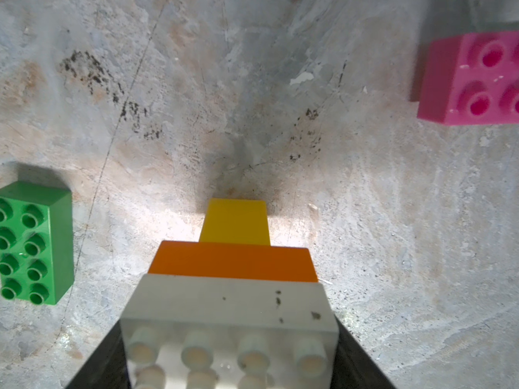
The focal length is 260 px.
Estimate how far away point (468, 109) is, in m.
0.10
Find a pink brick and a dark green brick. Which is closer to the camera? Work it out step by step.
Pink brick: at (484, 68), depth: about 9.7 cm
Dark green brick: at (30, 211), depth: about 13.3 cm
Compare the depths: 9.7 < 13.3
Answer: pink brick
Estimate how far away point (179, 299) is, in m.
0.08
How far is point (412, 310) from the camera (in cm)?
17.5
